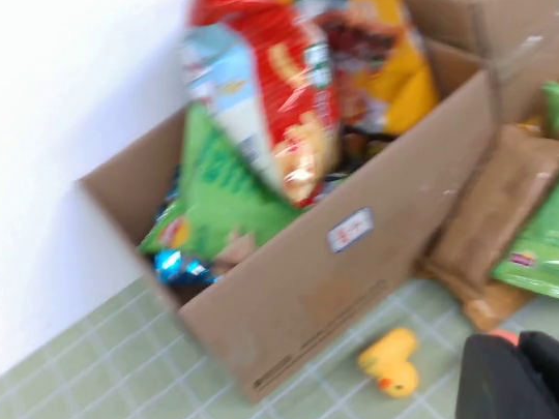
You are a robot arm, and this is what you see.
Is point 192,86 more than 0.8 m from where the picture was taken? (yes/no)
No
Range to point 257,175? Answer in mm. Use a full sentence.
Point 257,175 appears at a camera distance of 474 mm.
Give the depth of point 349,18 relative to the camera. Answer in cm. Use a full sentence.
In this image, the depth of point 349,18 is roughly 48 cm.
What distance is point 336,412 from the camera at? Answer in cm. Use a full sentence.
The z-distance from the camera to point 336,412 is 49 cm.
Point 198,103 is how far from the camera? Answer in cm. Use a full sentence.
The camera is separated from point 198,103 by 49 cm.
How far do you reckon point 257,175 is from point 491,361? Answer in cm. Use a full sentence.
Point 257,175 and point 491,361 sit about 38 cm from each other.
